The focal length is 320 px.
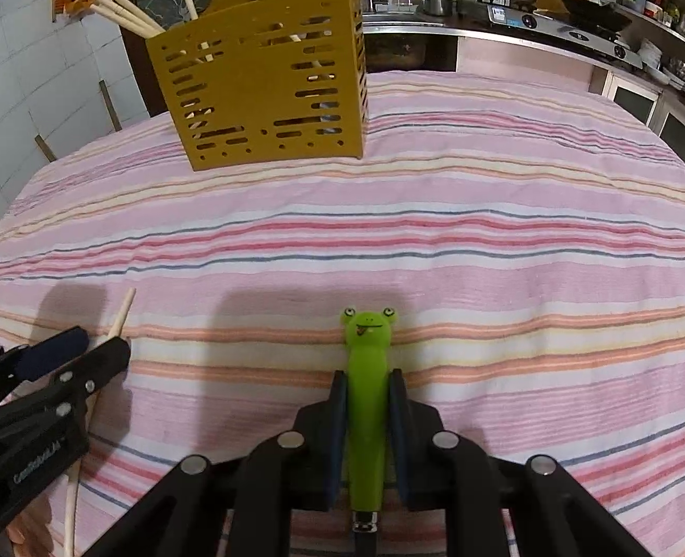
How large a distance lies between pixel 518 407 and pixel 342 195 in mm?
151

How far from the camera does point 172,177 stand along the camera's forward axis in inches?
9.76

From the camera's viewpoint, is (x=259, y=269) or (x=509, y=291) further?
(x=259, y=269)

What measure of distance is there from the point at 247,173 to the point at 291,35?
0.355ft

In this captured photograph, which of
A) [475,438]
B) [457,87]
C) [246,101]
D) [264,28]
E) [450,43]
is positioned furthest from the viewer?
[450,43]

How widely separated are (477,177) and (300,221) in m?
0.119

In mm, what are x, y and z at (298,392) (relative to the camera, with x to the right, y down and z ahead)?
(-18, 46, 125)

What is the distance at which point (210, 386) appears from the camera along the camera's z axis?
0.425ft

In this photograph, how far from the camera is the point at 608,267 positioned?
0.137m

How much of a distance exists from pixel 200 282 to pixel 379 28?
0.888 m

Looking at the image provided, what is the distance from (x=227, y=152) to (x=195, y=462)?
0.235m

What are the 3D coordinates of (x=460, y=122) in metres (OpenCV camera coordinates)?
(0.099, -0.136, 0.242)

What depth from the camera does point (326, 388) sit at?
124mm

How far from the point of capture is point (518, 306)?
133 mm

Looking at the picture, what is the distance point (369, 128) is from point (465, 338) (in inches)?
7.78

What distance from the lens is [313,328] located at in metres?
0.142

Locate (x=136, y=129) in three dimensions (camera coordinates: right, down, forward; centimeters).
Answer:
(-30.3, -21.9, 36.1)

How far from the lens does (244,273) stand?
0.166 meters

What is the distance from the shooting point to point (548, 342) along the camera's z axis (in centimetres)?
11.9

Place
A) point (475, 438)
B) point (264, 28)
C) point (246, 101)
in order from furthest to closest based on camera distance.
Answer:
point (246, 101)
point (264, 28)
point (475, 438)

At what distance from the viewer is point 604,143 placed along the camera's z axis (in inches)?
8.69

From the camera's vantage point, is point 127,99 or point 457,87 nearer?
point 457,87

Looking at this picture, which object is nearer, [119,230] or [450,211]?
[450,211]
